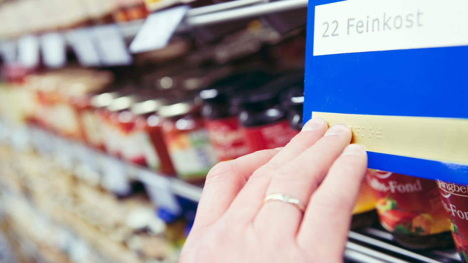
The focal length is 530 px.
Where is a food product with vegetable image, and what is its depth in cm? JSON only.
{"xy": [410, 209], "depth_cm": 42.3}
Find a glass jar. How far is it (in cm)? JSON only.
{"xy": [227, 113], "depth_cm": 56.7}
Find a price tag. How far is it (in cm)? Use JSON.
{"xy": [158, 29], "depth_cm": 53.3}
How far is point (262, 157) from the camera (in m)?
0.40
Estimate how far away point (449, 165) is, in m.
0.33
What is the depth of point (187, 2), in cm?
54.3
